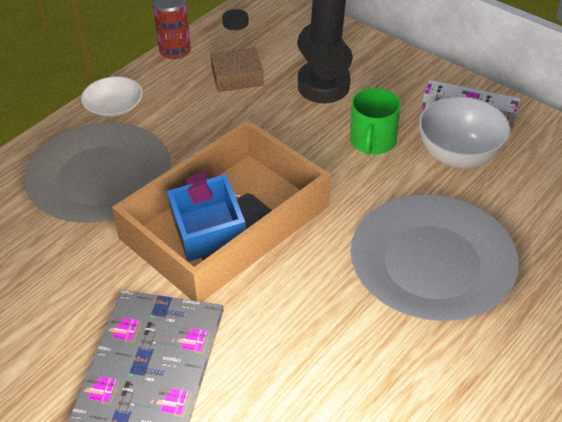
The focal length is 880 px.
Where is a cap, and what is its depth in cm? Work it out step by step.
Position in the image: (235, 19)
Opposite edges: (222, 19), (248, 19)
Size in the image = 248 - 222 = 26 px
Real size: about 5.4 cm
Depth = focal length * real size / size in the image = 880 * 5.4 / 26 = 182.8 cm
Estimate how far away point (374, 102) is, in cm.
162.0
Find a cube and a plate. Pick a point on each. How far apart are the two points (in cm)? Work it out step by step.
Cube: pixel (198, 188), depth: about 142.2 cm
Plate: pixel (435, 258), depth: about 142.3 cm
Difference in the image plane: about 39.7 cm
Depth difference = 142.3 - 142.2 = 0.1 cm
Distance = sqrt(difference in the image plane^2 + depth difference^2) = sqrt(39.7^2 + 0.1^2) = 39.7 cm
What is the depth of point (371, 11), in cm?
188.1
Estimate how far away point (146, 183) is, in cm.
154.5
